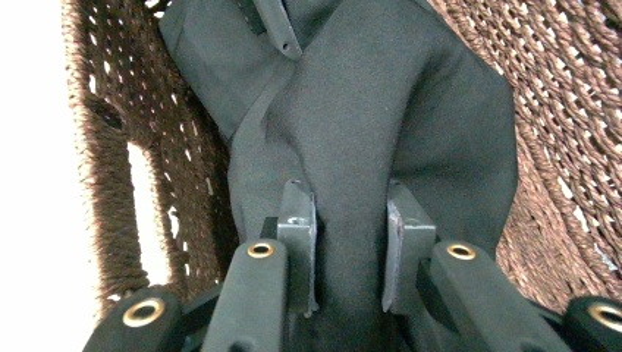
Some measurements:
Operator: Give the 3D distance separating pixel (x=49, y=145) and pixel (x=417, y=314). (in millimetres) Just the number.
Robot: 326
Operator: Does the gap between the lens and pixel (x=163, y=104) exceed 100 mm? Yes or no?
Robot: yes
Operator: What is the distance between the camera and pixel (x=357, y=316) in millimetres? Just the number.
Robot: 78
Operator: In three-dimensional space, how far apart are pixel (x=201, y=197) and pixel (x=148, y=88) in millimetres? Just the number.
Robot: 81
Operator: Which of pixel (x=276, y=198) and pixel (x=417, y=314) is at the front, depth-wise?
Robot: pixel (x=417, y=314)
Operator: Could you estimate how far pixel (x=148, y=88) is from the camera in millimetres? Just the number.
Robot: 208
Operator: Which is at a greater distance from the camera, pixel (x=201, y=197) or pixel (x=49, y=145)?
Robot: pixel (x=49, y=145)
